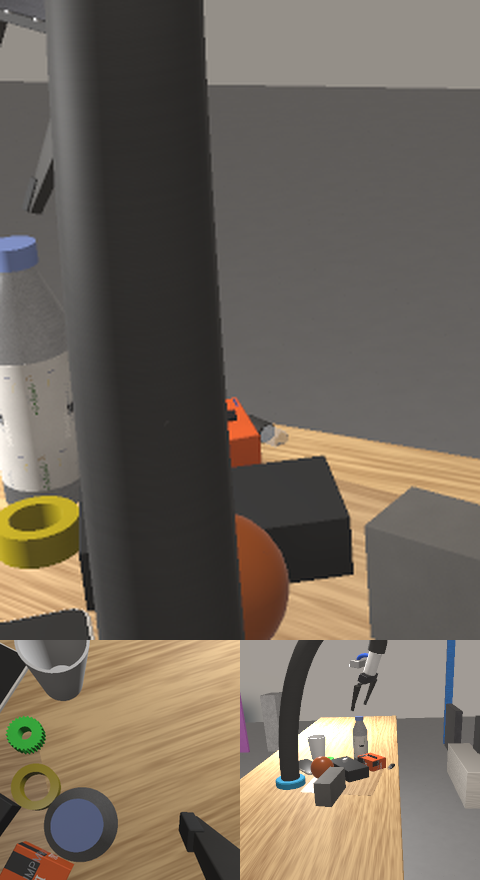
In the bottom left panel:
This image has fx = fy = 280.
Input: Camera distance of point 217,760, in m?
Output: 0.352 m
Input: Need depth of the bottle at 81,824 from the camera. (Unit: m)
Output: 0.162 m
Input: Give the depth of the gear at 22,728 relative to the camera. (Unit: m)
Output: 0.326 m
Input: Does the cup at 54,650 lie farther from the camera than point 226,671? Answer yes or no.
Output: No
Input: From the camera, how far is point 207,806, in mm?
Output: 339 mm
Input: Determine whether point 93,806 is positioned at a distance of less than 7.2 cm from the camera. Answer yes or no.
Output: No
